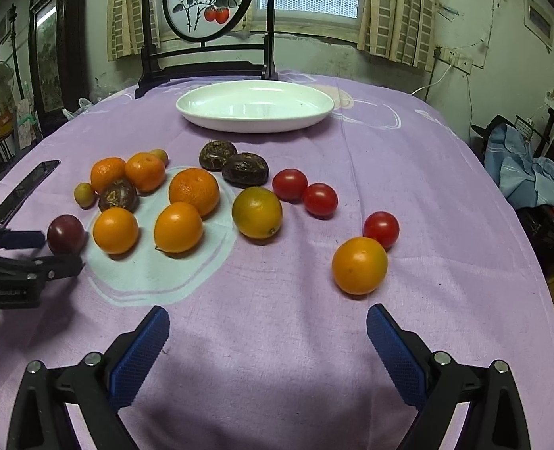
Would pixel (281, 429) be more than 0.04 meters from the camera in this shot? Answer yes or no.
yes
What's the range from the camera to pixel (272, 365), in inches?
4.8 inches, roughly.
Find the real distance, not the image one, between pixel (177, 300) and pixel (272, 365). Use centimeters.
approx 7.4 centimeters
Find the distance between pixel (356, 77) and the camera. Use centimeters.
Estimated at 98.1 centimeters.
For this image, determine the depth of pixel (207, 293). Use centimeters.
It's 15.3 centimeters away.
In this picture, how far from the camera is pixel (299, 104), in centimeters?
Around 41.3 centimeters.
